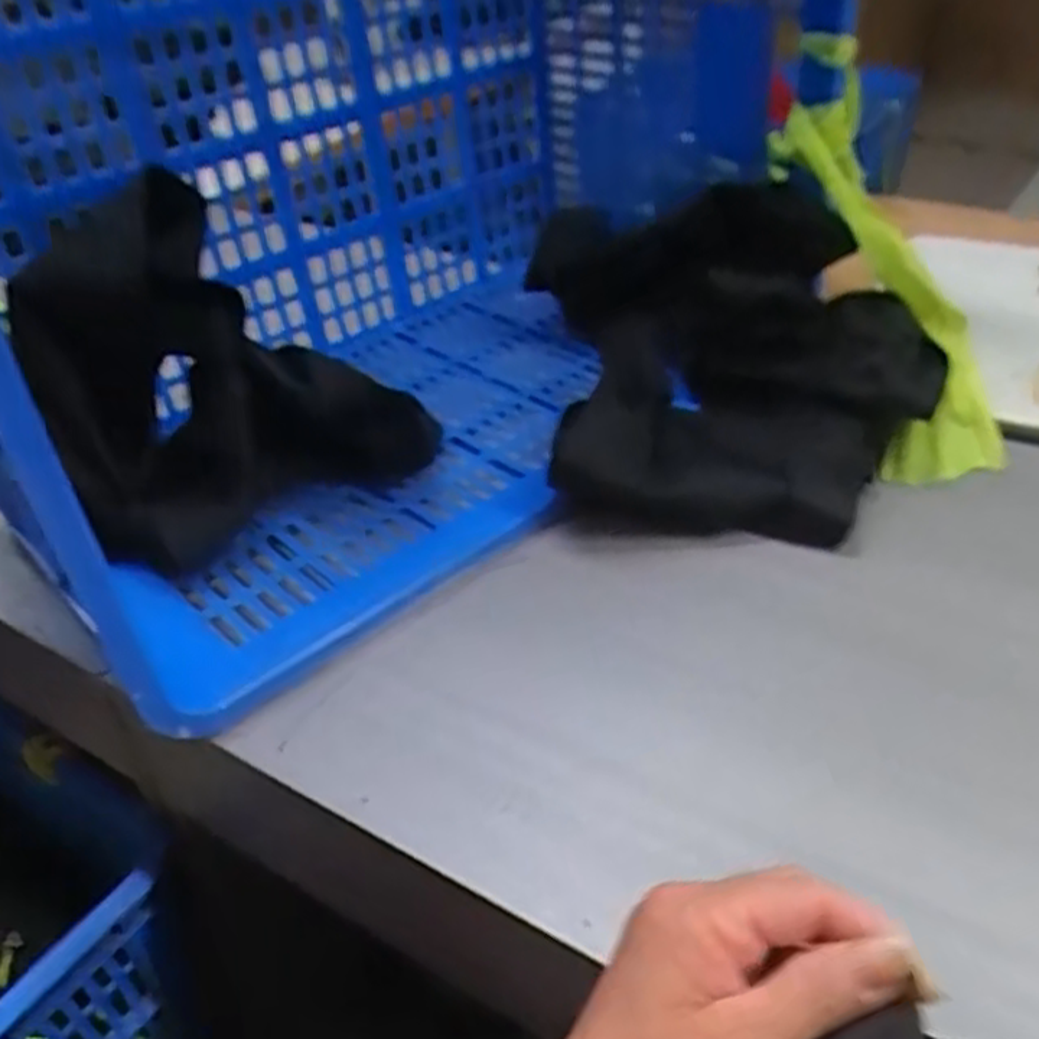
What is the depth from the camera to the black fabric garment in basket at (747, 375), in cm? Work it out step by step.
Edges: (564, 411), (935, 411)
Physical span across the line of sight ≈ 26.4 cm
Span in the image = 935 - 564 = 371 px
Focal length ≈ 950 px
Depth = focal length * physical span / span in the image = 950 * 26.4 / 371 = 67.6 cm
